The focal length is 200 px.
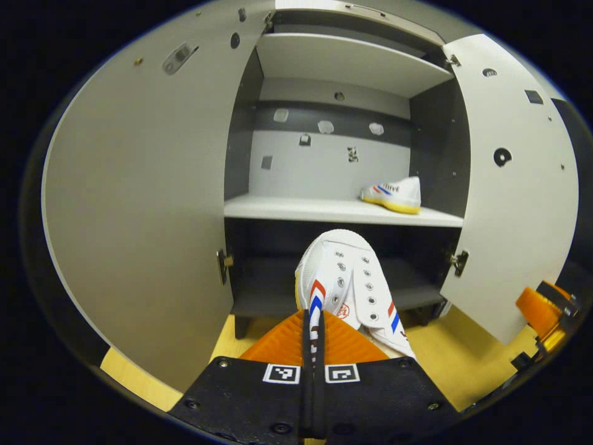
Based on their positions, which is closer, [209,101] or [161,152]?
[161,152]

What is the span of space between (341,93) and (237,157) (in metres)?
0.383

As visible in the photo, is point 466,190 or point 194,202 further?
point 466,190

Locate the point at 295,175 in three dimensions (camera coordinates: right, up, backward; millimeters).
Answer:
(-5, 149, -533)

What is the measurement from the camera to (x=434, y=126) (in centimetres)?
37.2

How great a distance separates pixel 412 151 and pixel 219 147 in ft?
1.792

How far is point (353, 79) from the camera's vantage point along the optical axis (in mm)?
422

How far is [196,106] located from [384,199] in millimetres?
333

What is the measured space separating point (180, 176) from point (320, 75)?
1.776 ft

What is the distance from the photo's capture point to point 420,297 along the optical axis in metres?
0.321

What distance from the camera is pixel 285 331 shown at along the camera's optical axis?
103 mm

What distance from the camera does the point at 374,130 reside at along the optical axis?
1.627 feet

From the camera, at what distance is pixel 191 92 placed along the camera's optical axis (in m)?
0.124

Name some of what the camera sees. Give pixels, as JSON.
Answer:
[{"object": "shoe cabinet", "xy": [345, 61]}, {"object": "white shoe", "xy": [345, 285]}]

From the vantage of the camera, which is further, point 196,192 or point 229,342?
point 229,342

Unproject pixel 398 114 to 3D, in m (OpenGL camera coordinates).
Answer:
(0.312, 0.393, -0.477)

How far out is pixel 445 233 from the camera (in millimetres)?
349

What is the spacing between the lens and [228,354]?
296 millimetres
